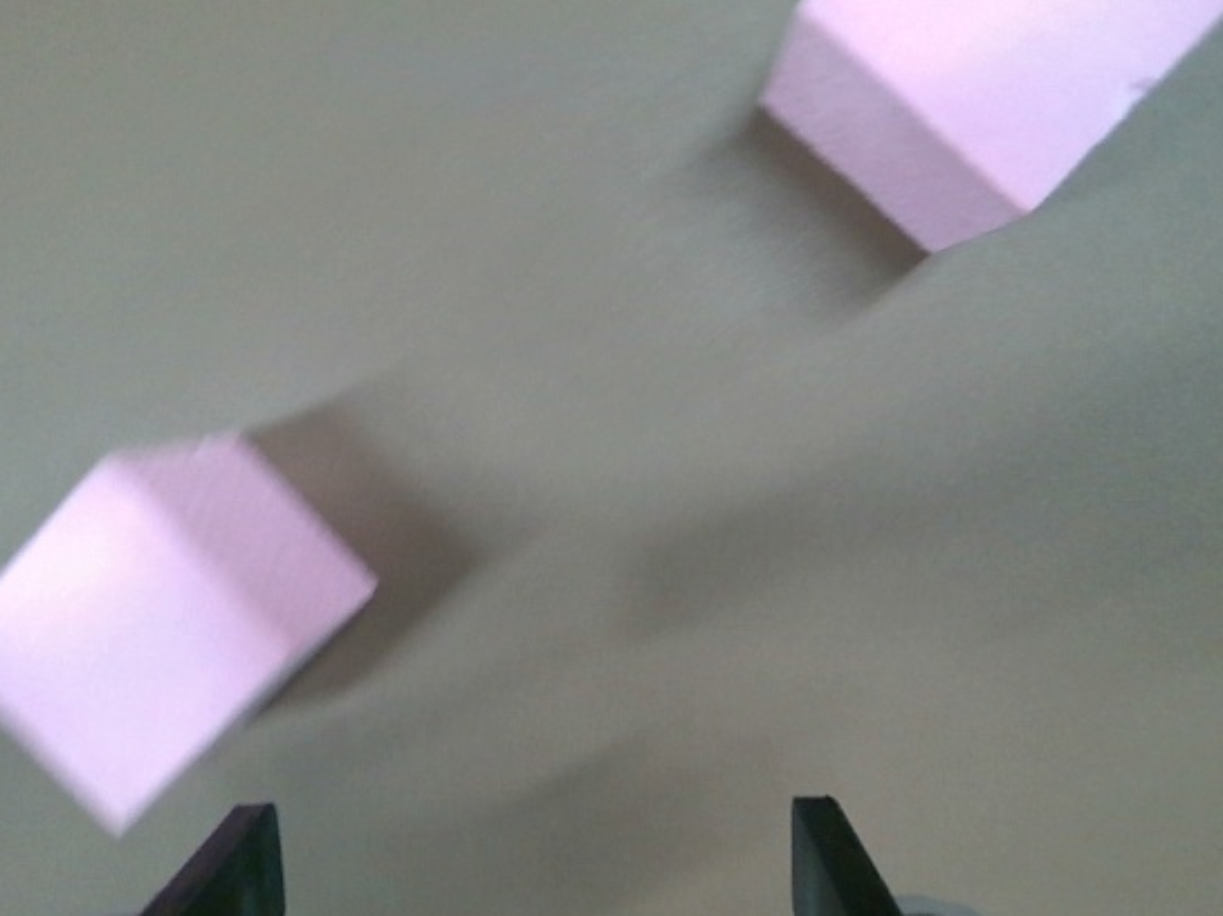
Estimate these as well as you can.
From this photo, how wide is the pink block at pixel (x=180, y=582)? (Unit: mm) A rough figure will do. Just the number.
60
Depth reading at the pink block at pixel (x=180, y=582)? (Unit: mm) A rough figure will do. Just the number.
190
